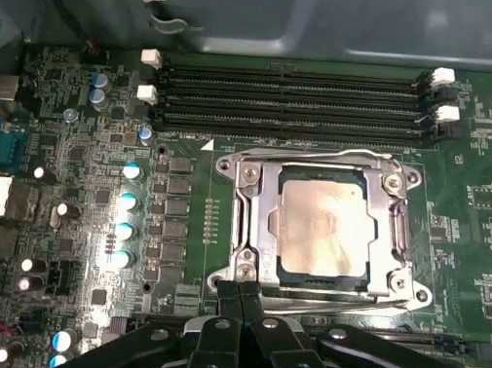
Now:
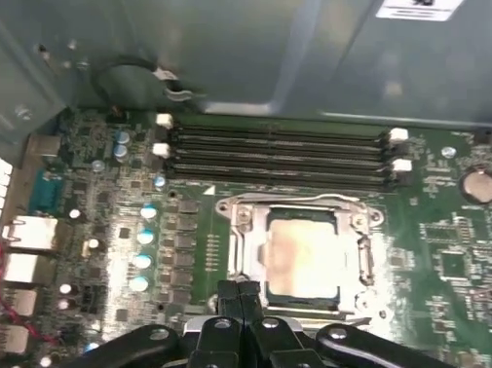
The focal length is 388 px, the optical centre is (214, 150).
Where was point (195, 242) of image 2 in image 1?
[189, 208]
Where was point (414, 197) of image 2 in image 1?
[459, 154]
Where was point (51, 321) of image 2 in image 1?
[11, 305]
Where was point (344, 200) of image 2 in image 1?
[374, 157]
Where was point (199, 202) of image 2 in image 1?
[194, 160]
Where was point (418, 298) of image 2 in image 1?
[464, 276]
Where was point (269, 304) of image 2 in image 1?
[282, 284]
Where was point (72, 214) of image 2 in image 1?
[37, 173]
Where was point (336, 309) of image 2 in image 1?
[365, 289]
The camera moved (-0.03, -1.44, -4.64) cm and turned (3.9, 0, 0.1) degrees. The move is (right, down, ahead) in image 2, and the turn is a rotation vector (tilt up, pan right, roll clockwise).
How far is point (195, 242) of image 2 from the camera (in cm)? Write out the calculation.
In image 1: (189, 208)
Lens distortion: small
With the camera's turn undone = (189, 208) rotated by (-3.9, 0, -0.1) degrees = (189, 235)
Parallax in y = 235 - 242 = -7 px, too small to triangulate
Depth ~ 23.0 cm
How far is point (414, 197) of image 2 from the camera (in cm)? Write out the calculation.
In image 1: (459, 154)
Lens distortion: small
With the camera's turn undone = (459, 154) rotated by (-3.9, 0, -0.1) degrees = (460, 180)
Parallax in x = 460 - 414 = 46 px
Pixels from centre = 460 - 214 = 246 px
Depth = (focal length * move right - pixels from centre * move ahead) / parallax = (388 * (-0.03) - 246 * (-4.64)) / 46 = (-11.64 - (-1141.44)) / 46 = 1129.8 / 46 = 24.6 cm
